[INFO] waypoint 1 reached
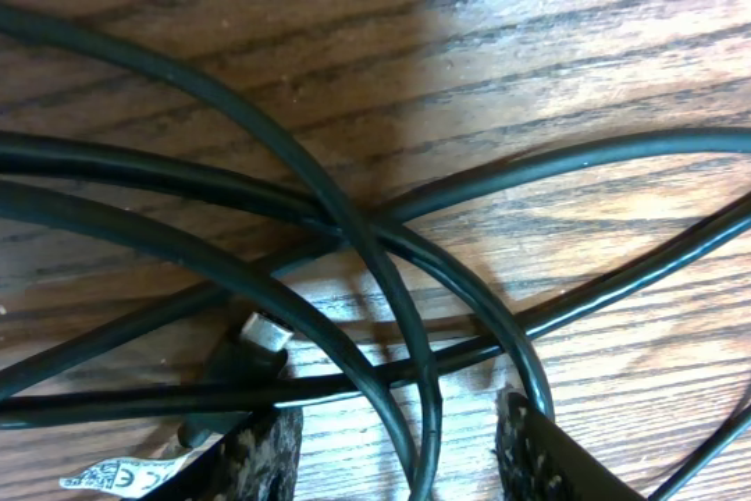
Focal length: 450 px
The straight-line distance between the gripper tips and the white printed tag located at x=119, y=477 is 0.061 meters.
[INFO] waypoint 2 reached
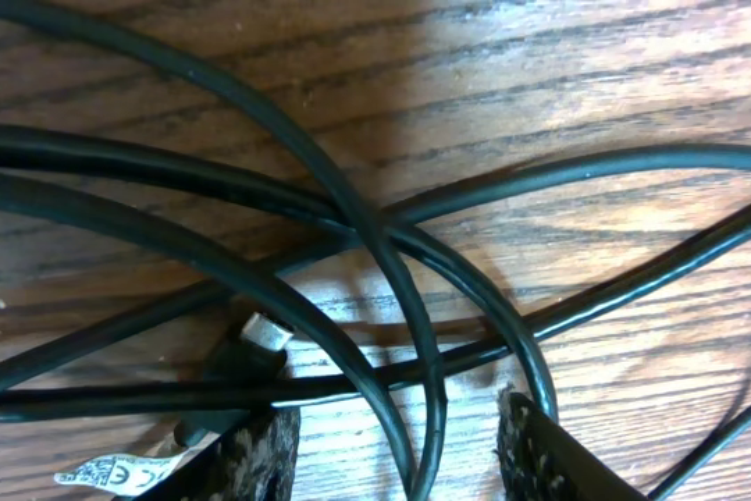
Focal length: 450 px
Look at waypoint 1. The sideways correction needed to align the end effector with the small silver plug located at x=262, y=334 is 0.025 meters left.
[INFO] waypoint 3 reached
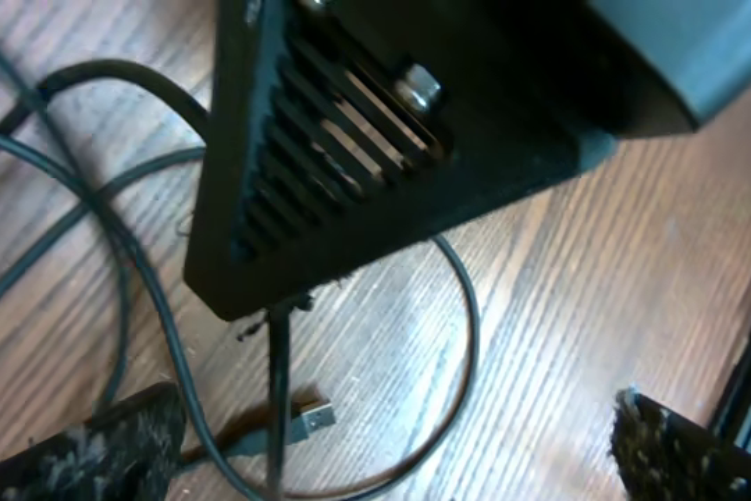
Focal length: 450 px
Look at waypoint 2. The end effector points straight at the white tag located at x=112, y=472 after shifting 0.060 meters left and 0.011 meters down.
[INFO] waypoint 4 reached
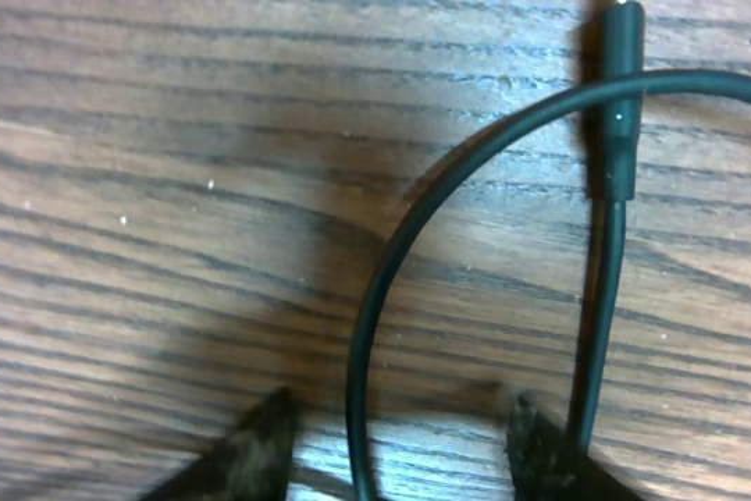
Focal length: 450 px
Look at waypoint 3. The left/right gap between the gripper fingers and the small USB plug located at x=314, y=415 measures 0.037 meters left.
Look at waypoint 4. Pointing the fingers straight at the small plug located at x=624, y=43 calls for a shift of 0.042 meters right and 0.070 meters up.
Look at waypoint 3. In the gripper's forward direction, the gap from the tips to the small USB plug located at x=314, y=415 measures 0.070 meters.
